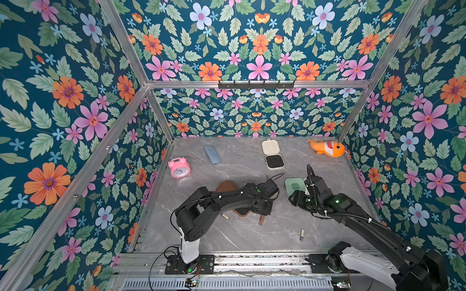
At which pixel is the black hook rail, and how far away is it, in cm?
(234, 86), 93.8 cm
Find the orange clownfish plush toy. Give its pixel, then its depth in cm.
(331, 149), 105.5 cm
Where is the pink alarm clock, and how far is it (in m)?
(179, 168), 0.985 m
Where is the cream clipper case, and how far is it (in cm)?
(274, 160), 109.8 cm
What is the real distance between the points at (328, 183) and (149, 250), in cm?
97.3
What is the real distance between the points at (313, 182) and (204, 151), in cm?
73.3
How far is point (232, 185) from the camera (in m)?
0.980
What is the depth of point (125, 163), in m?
0.836
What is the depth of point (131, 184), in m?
0.874
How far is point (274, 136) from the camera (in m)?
1.265
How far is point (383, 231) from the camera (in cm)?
47.0
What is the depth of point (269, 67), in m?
0.890
